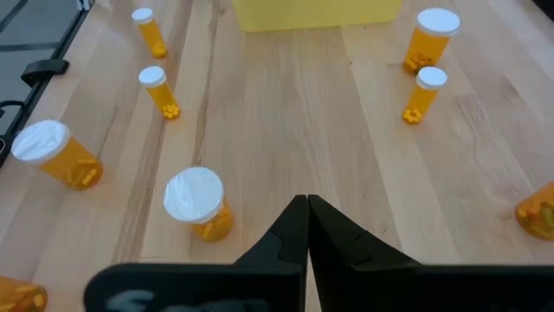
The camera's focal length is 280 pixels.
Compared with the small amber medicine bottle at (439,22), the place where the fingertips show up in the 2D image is lower.
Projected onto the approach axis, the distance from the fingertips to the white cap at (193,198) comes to 88 millimeters.
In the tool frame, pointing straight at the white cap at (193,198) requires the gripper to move down.
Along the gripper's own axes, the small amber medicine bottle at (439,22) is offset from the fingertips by 166 millimeters right, 87 millimeters up and 243 millimeters forward.
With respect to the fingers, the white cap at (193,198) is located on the left.
